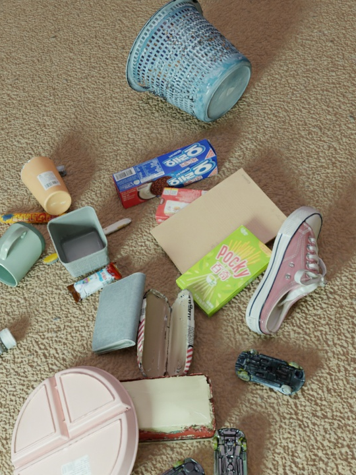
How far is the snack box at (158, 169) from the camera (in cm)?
121.0
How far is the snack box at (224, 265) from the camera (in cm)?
104.7
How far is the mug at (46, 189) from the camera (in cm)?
124.1
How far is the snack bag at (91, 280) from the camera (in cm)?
111.6
